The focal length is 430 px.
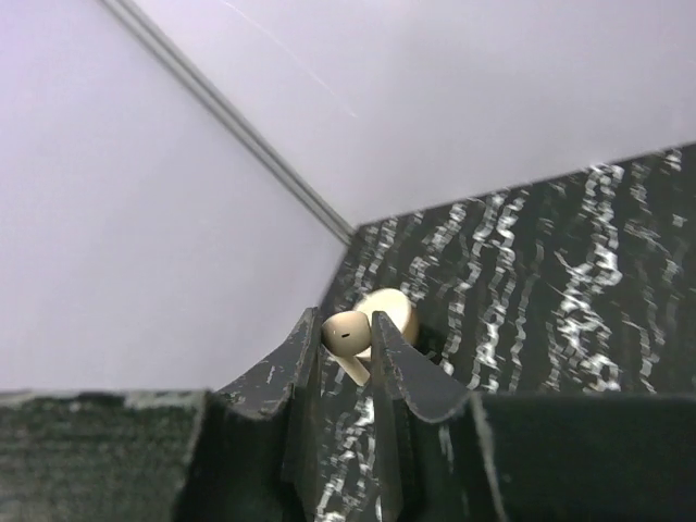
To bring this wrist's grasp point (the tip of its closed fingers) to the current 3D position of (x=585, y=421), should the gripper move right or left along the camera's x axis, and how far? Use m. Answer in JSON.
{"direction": "right", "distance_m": 0.020}

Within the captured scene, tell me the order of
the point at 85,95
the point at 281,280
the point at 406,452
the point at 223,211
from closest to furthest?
the point at 406,452, the point at 85,95, the point at 223,211, the point at 281,280

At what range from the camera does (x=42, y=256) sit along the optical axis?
23.43 inches

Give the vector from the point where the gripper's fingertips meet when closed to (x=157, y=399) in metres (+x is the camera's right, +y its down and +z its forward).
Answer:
(-0.014, -0.009, -0.115)

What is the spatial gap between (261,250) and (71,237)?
1.050 feet

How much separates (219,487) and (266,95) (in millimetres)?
786

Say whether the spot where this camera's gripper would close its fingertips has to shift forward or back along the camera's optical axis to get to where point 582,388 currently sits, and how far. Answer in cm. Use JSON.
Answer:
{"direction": "forward", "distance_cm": 28.8}

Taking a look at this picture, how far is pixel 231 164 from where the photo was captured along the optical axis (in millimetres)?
810

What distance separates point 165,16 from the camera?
68.4 centimetres

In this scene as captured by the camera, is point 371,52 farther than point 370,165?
No

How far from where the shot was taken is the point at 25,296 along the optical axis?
0.577 metres

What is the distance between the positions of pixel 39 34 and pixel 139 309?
0.429 meters

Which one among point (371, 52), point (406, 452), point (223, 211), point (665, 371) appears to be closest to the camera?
point (406, 452)

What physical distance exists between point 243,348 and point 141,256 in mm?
241

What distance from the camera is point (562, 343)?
48.2cm

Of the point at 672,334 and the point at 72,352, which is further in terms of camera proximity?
the point at 72,352

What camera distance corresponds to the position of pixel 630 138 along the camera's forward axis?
22.42 inches

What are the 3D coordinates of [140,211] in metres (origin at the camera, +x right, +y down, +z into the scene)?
(-0.345, -0.088, 0.690)

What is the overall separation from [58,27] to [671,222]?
882 millimetres

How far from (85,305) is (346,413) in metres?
0.418

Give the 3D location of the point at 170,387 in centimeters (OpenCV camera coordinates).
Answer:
(-29.8, 19.9, 69.2)

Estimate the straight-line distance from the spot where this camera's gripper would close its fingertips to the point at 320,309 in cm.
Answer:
71.5

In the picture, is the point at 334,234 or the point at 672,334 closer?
the point at 672,334

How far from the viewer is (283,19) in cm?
61.0

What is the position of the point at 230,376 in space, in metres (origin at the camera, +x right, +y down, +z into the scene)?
(-0.220, 0.200, 0.764)

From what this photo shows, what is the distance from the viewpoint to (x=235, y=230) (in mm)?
804

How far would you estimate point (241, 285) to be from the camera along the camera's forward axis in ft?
2.629
